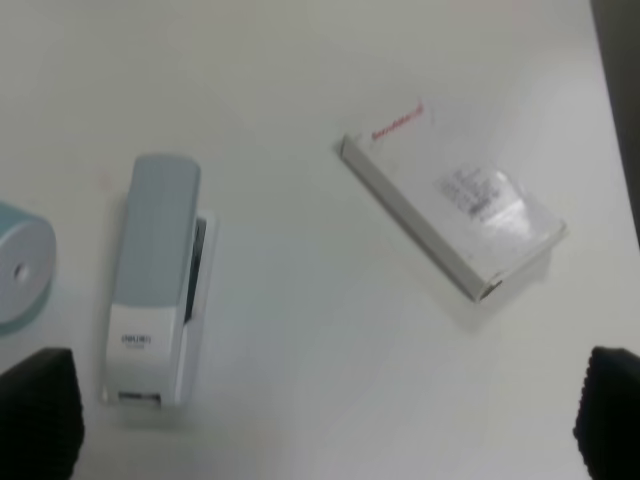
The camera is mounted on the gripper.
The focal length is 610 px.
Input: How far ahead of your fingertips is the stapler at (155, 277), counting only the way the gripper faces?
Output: It's 0.209m.
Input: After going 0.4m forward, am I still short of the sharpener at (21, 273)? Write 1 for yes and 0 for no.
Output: 0
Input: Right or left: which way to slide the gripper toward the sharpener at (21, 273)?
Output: From what I can see, left.
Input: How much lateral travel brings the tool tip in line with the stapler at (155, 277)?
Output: Best guess: 0.089m left.
